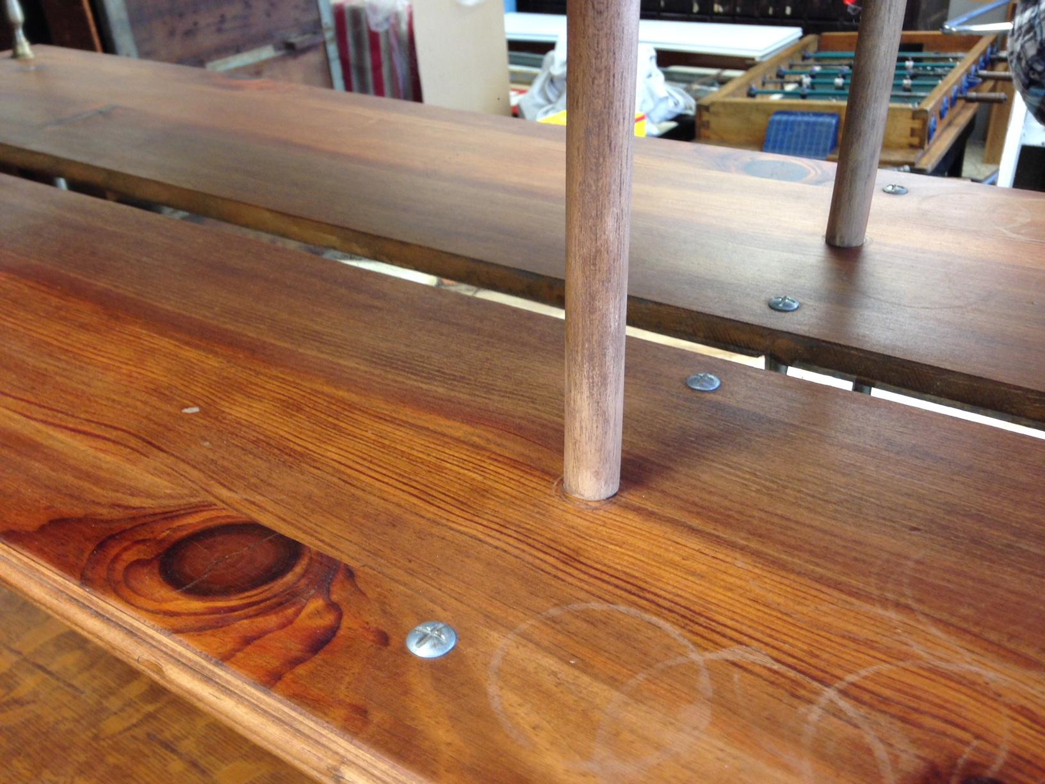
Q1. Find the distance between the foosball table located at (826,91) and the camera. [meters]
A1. Around 3.54 m.

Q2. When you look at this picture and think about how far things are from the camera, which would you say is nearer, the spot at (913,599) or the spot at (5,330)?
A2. Looks like the spot at (913,599).

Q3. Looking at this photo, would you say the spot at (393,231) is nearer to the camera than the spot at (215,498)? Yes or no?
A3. No

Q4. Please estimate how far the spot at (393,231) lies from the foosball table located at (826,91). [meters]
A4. Estimated: 1.93 m.

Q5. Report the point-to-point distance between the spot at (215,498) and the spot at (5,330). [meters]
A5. approx 0.39 m

